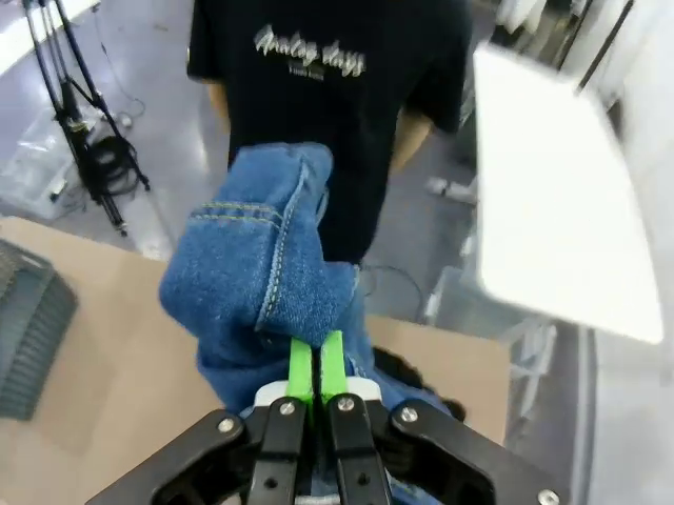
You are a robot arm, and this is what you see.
Find the distance between the spot at pixel x=152, y=251 and the spot at pixel x=451, y=205. In metres, please. Tell me briefly. My estimate is 1.54 metres.
quick q: the spot at pixel x=656, y=296 farther from cam than the spot at pixel x=586, y=114? Write 1 for yes and 0 for no. 0
What depth would a depth sensor at the camera report for the spot at pixel x=587, y=94, in metres? Tell me briefly. It's roughly 1.31 metres from the lens.
what depth is the spot at pixel x=152, y=251 at
In metres, please. Tell me briefly. Maybe 1.65 metres.
For the spot at pixel x=111, y=102 and the spot at pixel x=613, y=410, whose distance to the camera is larger? Tell me briefly. The farther one is the spot at pixel x=111, y=102.
the camera and the spot at pixel x=451, y=205 more than 1 metre apart? Write 1 for yes and 0 for no. 1
